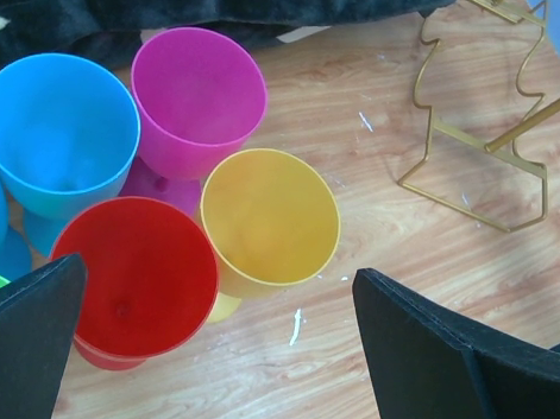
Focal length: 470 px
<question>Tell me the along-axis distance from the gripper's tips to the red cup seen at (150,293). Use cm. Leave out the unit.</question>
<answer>7.4</answer>
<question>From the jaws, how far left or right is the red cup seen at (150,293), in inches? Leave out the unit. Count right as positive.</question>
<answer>-1.8</answer>
